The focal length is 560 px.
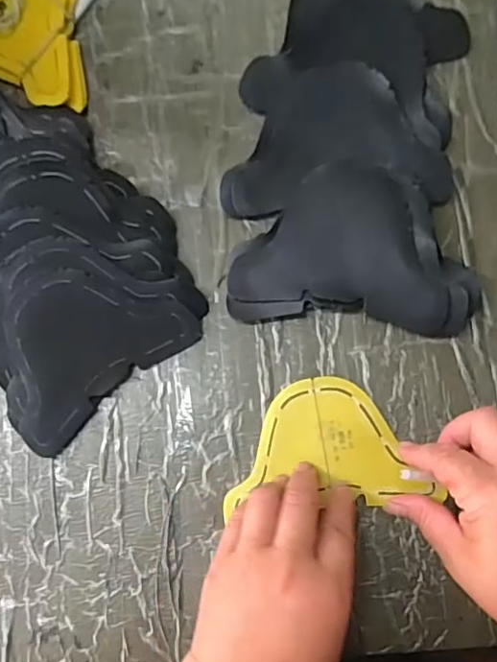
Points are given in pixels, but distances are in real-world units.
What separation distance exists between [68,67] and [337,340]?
0.843ft

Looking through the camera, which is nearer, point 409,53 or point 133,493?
point 133,493

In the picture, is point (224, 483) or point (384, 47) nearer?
point (224, 483)

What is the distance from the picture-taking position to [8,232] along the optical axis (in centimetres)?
35.8

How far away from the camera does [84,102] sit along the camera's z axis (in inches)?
16.32

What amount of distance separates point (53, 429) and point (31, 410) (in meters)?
0.02

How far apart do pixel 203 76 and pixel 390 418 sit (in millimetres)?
261

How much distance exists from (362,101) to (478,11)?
9.5 cm

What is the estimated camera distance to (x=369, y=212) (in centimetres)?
36.5

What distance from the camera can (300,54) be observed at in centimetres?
39.2

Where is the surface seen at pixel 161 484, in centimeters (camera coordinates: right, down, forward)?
(-5.7, 10.1, 35.1)

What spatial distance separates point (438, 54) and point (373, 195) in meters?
0.10

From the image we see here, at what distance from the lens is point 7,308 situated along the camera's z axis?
356mm

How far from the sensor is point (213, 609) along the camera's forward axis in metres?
0.27

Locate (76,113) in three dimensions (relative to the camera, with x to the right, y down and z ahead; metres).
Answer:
(-0.116, -0.140, 0.411)

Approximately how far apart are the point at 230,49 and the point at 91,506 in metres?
0.32

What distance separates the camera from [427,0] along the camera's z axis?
0.40 m

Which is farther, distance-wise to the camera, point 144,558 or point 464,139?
point 464,139

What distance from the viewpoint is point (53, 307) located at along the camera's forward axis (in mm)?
355

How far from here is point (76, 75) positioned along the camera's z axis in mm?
415

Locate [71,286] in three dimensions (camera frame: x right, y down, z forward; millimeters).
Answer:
(-109, -24, 357)
